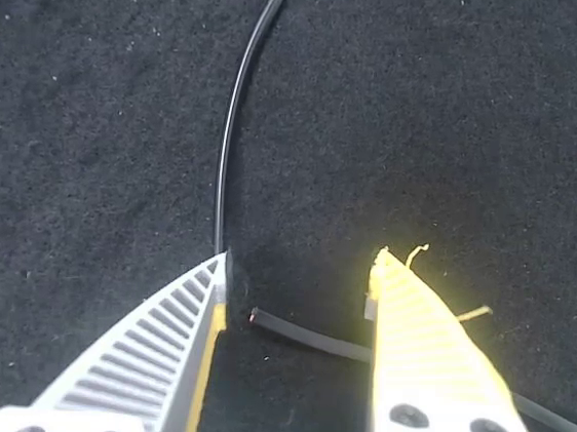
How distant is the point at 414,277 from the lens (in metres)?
0.119

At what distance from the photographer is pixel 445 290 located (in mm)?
163

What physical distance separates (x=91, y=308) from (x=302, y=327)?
0.063m

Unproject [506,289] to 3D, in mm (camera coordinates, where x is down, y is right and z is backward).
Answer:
(26, 77, -169)

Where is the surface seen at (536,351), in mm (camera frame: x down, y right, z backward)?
(48, 88, -170)

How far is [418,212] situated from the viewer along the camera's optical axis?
16.2 centimetres

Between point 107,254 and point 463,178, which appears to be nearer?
point 107,254

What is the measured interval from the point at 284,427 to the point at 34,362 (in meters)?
0.075

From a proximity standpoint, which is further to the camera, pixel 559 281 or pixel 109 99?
pixel 559 281

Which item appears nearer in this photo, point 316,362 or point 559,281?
point 316,362

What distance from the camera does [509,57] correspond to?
0.574ft

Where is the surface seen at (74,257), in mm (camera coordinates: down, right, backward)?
(12, -62, -134)

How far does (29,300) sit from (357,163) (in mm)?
108

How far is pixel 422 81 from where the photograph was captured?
0.544ft

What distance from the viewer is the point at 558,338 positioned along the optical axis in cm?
17.3

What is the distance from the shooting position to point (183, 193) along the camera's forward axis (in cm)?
14.3

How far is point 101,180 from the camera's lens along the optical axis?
13.7 centimetres

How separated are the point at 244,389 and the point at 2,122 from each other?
0.348 ft

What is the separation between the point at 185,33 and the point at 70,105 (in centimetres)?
4.2

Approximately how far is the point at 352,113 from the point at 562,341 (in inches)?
4.40

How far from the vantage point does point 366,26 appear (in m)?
0.162
